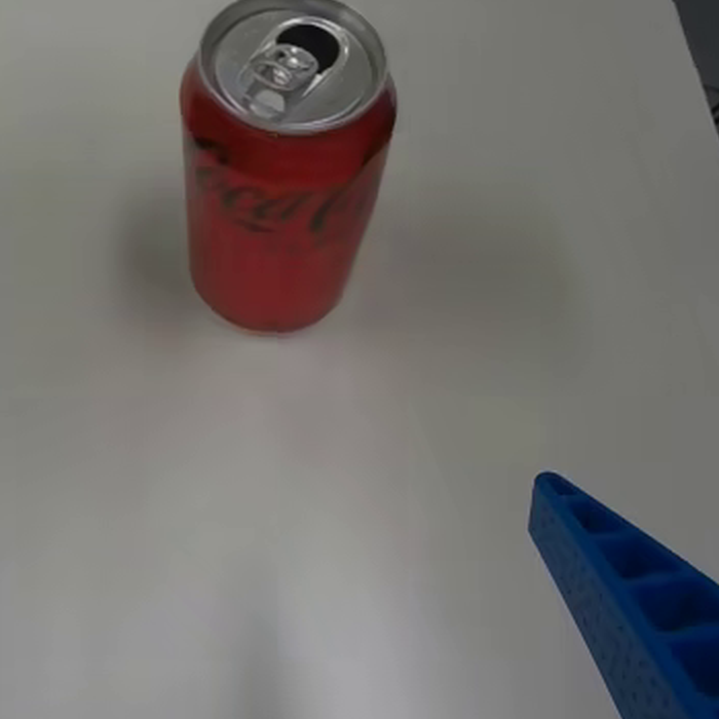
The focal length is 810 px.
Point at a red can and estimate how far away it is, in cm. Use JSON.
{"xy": [286, 130], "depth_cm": 22.0}
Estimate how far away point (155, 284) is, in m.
0.330
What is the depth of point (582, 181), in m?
0.361
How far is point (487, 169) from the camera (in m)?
0.363
